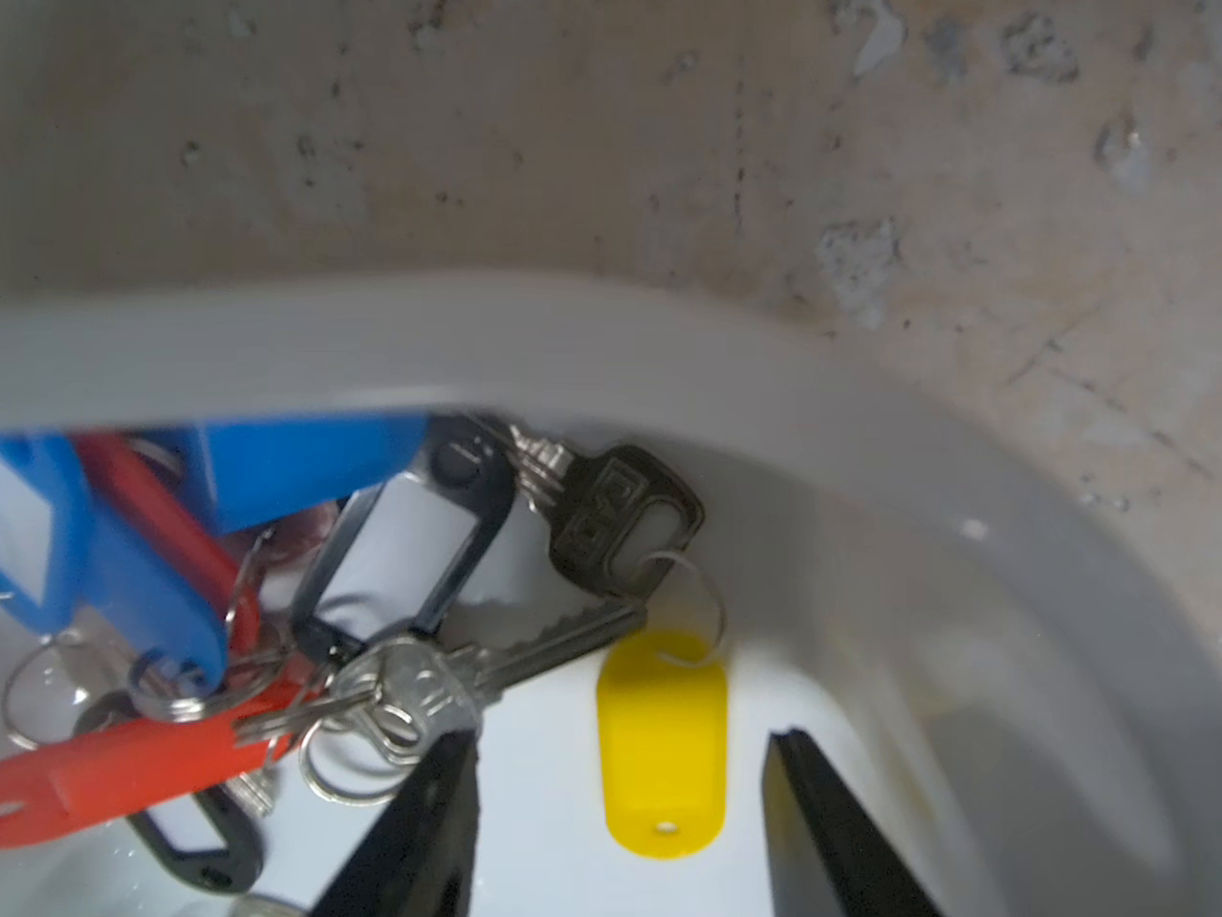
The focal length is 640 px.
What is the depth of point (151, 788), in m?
0.106
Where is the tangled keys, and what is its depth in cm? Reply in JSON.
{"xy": [410, 685], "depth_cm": 11.1}
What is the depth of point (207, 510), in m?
0.099
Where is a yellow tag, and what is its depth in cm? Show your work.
Pixel: (665, 775)
Edge pixels: (662, 629), (662, 860)
Apparent size = 860 - 629 = 231 px
True size ≈ 4.0 cm
Distance from the camera = focal length * true size / apparent size = 640 * 4.0 / 231 = 11.1 cm
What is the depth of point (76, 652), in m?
0.117
